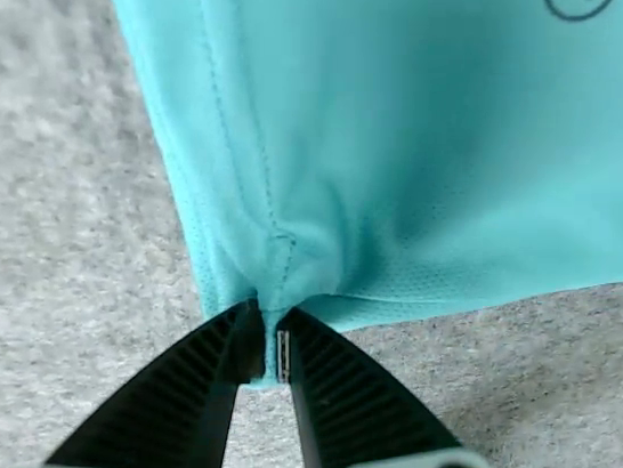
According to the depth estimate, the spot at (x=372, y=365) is 4.1 inches from the camera.
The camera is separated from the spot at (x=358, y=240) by 5.3 inches.
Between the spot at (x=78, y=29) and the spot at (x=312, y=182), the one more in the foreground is the spot at (x=78, y=29).
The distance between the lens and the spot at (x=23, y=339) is 5.8 inches.
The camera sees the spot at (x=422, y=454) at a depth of 3.2 inches.
